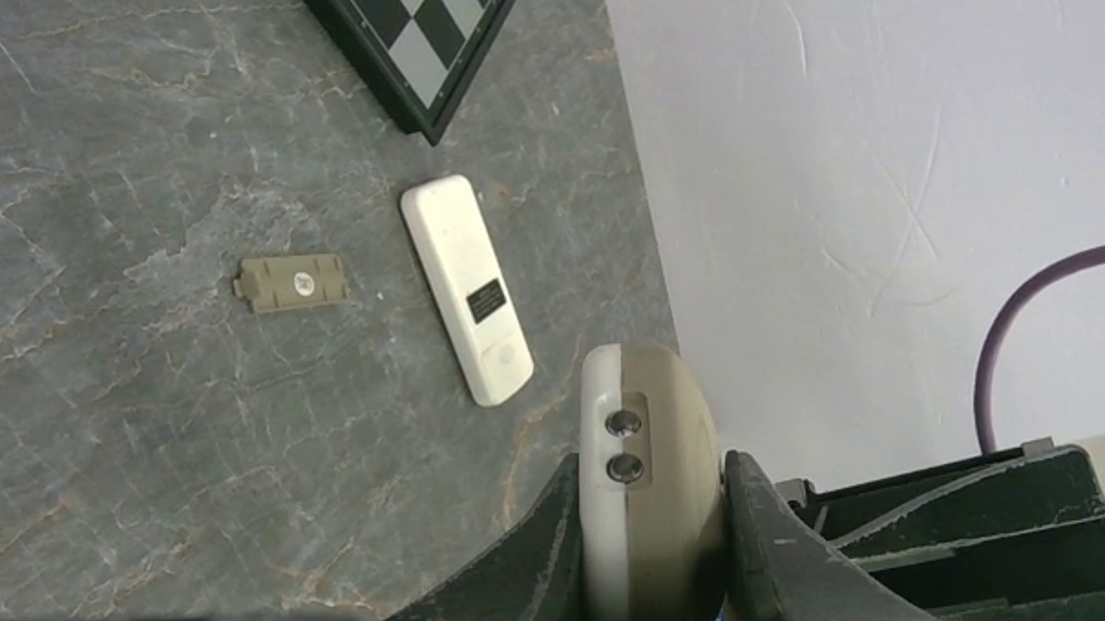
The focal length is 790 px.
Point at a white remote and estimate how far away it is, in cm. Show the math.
Position in the image: (468, 289)
Edges: (430, 181), (508, 399)
Apparent size = √((508 - 430)² + (399 - 181)²) = 232 px
True size ≈ 13.5 cm
Distance from the camera = focal length · true size / apparent size = 790 · 13.5 / 232 = 46.0 cm
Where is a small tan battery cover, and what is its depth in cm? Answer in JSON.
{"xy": [293, 284], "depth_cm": 36.0}
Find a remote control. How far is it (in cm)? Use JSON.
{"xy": [652, 452], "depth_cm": 11.2}
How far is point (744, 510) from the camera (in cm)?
11.0
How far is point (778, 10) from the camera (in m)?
0.716
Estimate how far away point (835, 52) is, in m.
0.709
